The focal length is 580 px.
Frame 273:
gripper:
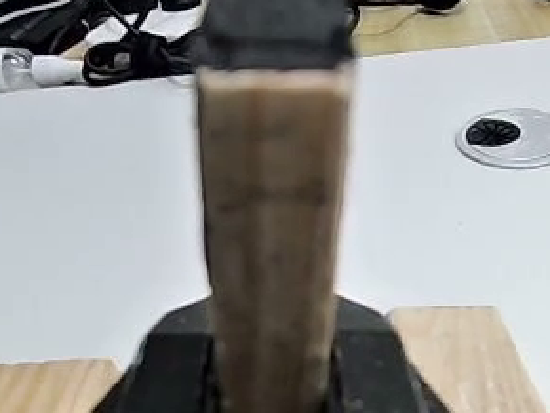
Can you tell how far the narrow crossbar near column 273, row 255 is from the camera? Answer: Around 5.6cm.
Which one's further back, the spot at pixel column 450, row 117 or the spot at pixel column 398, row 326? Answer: The spot at pixel column 450, row 117 is farther.
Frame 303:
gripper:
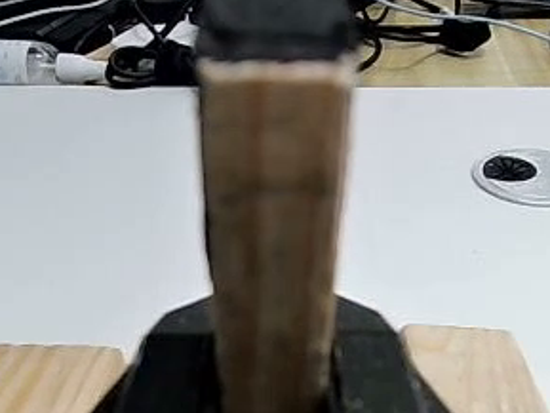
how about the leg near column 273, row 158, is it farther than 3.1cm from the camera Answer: yes
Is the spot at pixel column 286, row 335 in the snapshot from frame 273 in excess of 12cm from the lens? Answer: no
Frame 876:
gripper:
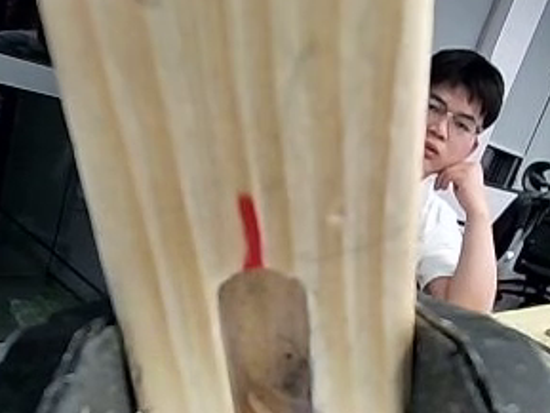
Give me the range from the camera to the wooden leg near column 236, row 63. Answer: The camera is 6.7cm from the wooden leg near column 236, row 63.
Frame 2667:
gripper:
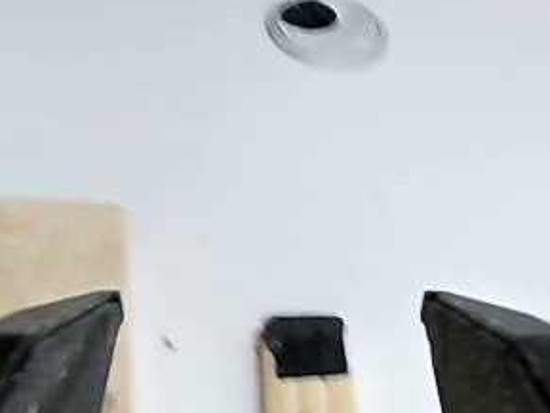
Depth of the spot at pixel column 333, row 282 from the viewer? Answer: It's 18.8cm away.
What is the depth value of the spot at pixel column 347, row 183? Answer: I'd estimate 21.8cm.
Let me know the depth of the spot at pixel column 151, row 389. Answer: Looks like 15.5cm.
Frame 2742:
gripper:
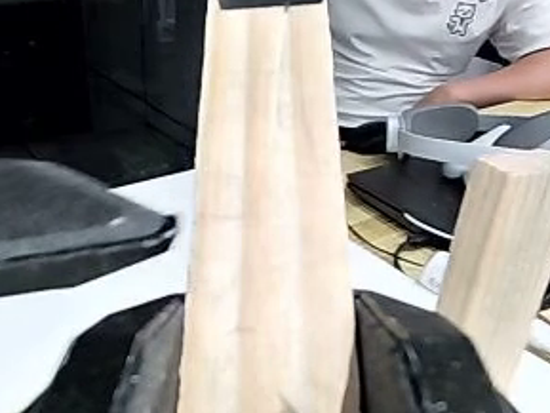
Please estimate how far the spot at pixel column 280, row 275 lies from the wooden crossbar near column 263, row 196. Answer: ~1.7cm
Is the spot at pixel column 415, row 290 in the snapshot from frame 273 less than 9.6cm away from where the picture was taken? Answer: no
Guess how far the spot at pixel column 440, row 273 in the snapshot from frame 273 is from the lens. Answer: Somewhere near 23.5cm.
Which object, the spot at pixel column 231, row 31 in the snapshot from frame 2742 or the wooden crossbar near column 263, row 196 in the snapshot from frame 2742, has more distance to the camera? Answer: That would be the spot at pixel column 231, row 31 in the snapshot from frame 2742.
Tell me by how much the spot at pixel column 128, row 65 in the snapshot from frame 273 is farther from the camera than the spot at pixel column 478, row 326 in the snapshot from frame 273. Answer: Depth difference is 27.7cm.
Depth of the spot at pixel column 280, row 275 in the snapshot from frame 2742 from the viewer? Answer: About 9.9cm.
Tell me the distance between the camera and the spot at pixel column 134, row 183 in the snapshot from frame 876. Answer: 7.1cm from the camera.
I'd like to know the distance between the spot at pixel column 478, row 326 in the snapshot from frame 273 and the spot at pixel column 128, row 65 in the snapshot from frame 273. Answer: Looks like 36.0cm.
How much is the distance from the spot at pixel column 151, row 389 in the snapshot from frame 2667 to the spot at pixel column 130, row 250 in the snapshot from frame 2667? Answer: Just about 4.8cm.
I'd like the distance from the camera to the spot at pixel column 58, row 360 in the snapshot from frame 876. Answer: 7.0cm from the camera.
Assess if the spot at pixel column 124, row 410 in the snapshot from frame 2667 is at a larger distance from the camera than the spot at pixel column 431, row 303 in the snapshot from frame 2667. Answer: yes
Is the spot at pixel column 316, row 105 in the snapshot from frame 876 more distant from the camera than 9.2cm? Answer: no
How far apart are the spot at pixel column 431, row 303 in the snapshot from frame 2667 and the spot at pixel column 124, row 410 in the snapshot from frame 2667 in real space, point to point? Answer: I'd say 8.7cm.
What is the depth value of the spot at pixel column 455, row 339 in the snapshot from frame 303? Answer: Estimated at 18.3cm.
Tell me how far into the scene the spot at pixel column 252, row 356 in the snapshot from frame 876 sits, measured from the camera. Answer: The depth is 7.9cm.
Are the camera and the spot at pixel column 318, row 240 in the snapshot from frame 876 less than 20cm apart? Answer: yes
